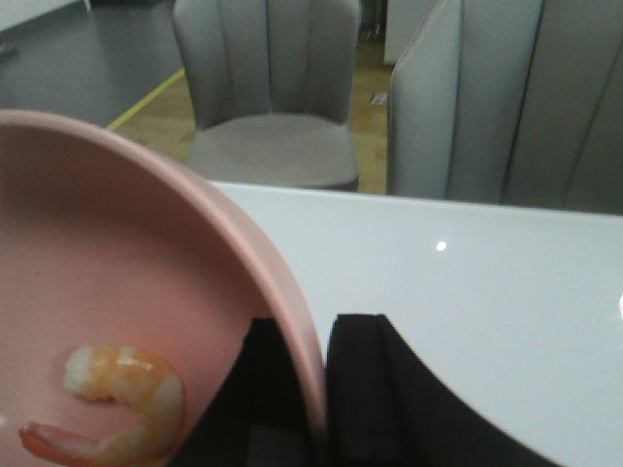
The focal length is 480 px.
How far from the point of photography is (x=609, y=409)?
1.115 feet

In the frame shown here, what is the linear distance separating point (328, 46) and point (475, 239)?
3.100ft

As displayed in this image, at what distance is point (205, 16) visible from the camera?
4.220 feet

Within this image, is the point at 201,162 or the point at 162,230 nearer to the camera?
the point at 162,230

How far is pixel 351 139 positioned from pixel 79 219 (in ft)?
4.08

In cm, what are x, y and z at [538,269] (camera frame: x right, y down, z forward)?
(21.7, 4.5, 45.6)

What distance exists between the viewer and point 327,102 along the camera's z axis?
1393mm

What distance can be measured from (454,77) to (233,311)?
85.7 centimetres

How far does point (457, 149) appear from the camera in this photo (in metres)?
0.96

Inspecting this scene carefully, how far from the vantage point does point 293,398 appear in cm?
8.4

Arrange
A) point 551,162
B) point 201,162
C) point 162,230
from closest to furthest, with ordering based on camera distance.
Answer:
point 162,230, point 551,162, point 201,162

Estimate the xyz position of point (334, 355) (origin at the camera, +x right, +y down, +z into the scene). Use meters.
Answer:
(0.005, 0.027, 0.096)

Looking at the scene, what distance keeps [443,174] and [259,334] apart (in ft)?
3.03

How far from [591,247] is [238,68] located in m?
1.13

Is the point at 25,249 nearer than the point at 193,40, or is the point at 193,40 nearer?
the point at 25,249

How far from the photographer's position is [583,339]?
0.39m

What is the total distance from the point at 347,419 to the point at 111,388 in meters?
0.10

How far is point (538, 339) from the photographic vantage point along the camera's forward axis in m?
0.39

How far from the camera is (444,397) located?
8.0cm

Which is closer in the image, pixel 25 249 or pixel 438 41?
pixel 25 249

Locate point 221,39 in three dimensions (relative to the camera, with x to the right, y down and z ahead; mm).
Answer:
(-242, -506, 1335)

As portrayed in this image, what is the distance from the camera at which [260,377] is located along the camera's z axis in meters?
0.09

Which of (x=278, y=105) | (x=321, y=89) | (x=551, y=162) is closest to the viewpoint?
(x=551, y=162)
